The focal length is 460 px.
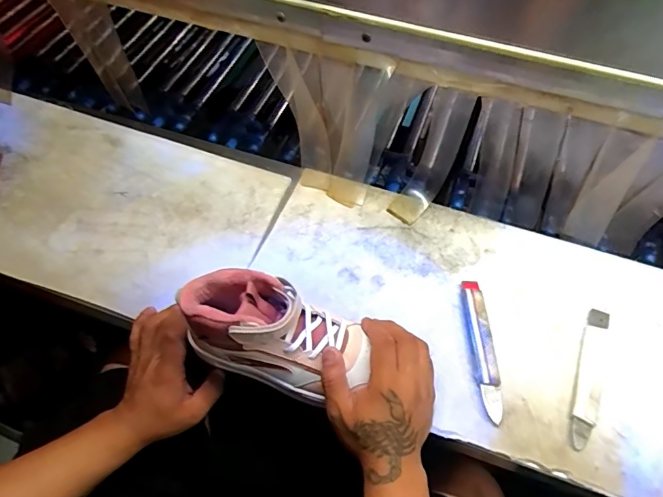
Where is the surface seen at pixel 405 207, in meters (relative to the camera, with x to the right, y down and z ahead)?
(0.104, -0.057, 0.640)

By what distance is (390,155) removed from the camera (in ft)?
2.524

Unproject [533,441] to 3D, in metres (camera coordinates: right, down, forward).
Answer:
(0.212, 0.202, 0.475)

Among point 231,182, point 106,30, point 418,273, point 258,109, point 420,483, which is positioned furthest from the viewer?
point 106,30

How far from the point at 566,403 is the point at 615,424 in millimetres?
51

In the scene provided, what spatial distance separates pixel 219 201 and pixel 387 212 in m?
0.236

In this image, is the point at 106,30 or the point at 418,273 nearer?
the point at 418,273

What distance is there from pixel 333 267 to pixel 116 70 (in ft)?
2.061

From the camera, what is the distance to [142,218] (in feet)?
2.093

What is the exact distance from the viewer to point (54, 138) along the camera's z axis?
72.0cm

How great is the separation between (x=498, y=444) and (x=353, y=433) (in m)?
0.158

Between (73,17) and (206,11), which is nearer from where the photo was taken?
(206,11)

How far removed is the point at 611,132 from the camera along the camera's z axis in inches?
18.89

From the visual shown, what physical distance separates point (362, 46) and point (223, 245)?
0.300m

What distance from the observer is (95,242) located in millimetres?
619

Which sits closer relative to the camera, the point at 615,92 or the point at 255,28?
the point at 615,92

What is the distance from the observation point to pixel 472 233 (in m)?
0.621

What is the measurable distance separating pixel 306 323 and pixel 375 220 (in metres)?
0.217

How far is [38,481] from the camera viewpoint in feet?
1.502

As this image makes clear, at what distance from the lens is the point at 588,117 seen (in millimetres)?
474

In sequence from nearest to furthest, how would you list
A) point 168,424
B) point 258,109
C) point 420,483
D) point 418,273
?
point 420,483
point 168,424
point 418,273
point 258,109

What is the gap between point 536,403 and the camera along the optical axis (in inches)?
19.53

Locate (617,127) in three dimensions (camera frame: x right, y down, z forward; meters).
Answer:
(0.298, -0.127, 0.469)
